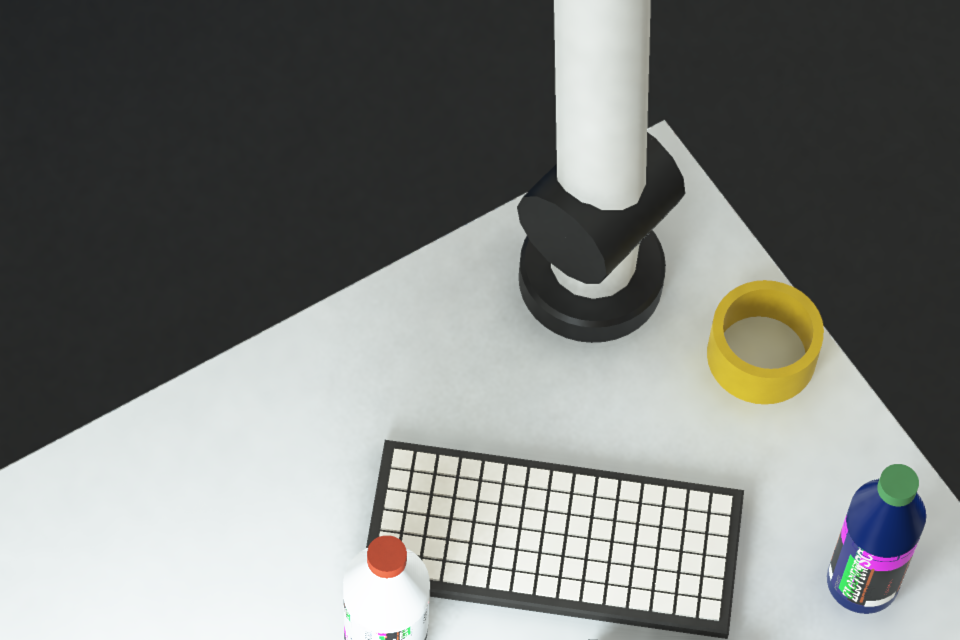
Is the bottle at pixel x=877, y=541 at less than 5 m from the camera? yep
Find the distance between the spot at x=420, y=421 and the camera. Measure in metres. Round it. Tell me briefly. About 2.5 m from the camera.
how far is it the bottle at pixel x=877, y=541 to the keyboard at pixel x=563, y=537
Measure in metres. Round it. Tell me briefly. About 0.3 m.
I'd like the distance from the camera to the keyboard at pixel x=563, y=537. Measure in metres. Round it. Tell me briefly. About 2.4 m from the camera.
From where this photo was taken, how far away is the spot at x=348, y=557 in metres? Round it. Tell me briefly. Looks like 2.4 m.
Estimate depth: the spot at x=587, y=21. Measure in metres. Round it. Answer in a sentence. The camera is 2.1 m from the spot at x=587, y=21.
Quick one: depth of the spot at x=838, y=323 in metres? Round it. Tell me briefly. About 3.3 m from the camera.
